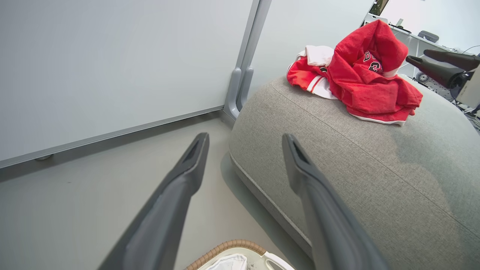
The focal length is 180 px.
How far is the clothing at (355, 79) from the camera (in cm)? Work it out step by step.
Real size ≈ 15.8 cm
Edges: (337, 44), (377, 121)
Size in the image = sqrt((377 - 337)^2 + (121 - 44)^2) = 87 px
Depth = focal length * real size / size in the image = 180 * 15.8 / 87 = 32.7 cm
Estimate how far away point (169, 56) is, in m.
0.468
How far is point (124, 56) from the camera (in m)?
0.397
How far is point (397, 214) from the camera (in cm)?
25.5
